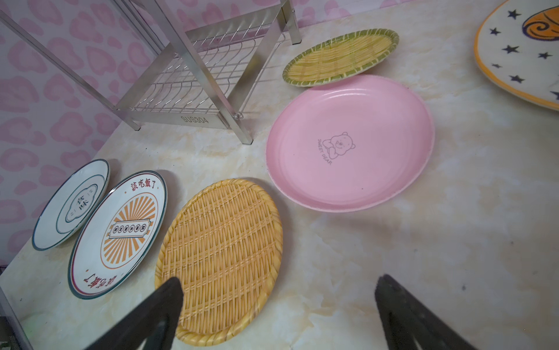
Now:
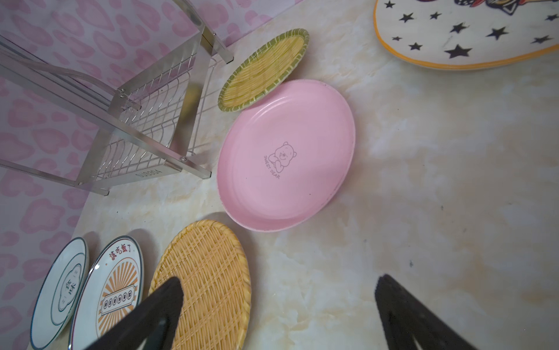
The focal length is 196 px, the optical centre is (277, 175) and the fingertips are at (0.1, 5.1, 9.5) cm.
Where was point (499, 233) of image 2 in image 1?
out of view
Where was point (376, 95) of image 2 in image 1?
[456, 115]
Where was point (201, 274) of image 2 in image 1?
[226, 230]
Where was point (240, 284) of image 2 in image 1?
[269, 250]
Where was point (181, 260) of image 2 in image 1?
[208, 210]
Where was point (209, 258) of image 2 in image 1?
[238, 217]
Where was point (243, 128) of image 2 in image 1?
[303, 106]
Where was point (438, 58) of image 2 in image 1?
[543, 96]
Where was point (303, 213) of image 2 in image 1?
[351, 204]
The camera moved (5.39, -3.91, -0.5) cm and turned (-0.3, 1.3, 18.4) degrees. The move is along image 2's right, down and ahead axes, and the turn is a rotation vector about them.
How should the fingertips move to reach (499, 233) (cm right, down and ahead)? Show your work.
Same point in image 1: out of view, so can't triangulate
Depth: about 15.2 cm
Right of the camera: about 17.3 cm
Down from the camera: about 4.2 cm
From the fingertips = (right, down, depth) - fingertips = (17.3, 4.2, 15.2) - (0.1, 5.1, 9.5) = (17.2, -0.9, 5.7) cm
Between the fingers? no
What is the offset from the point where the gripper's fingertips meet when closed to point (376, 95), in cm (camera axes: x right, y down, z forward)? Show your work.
Same point in image 1: (456, 115)
Lens distortion: small
With the camera's turn undone = (456, 115) rotated by (0.3, -1.3, -18.4) degrees = (421, 63)
Shift in x = 421 - 376 = 45 px
Pixels from centre = 421 - 277 = 144 px
Depth = (focal length * move right - pixels from centre * move ahead) / shift = (196 * 5.39 - 144 * (-0.5)) / 45 = (1056.44 - (-72)) / 45 = 1128.44 / 45 = 25.1 cm
Right of the camera: about 12.7 cm
Down from the camera: about -9.6 cm
From the fingertips = (right, down, depth) - fingertips = (12.7, -9.6, 25.1) - (0.1, 5.1, 9.5) = (12.6, -14.7, 15.6) cm
Between the fingers? no
